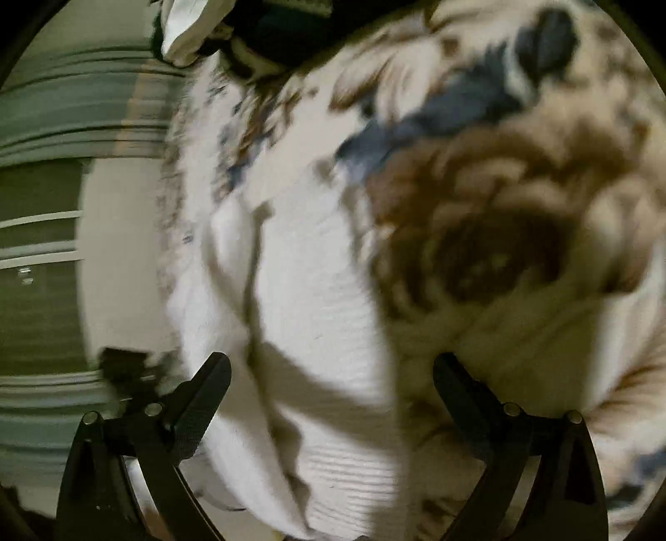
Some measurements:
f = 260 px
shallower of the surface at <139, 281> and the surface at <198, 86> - the surface at <198, 86>
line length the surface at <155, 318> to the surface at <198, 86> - 126.2 centimeters
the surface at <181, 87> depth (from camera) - 112.6 centimeters
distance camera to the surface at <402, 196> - 10.3 centimeters
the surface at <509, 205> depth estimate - 6.8 centimeters
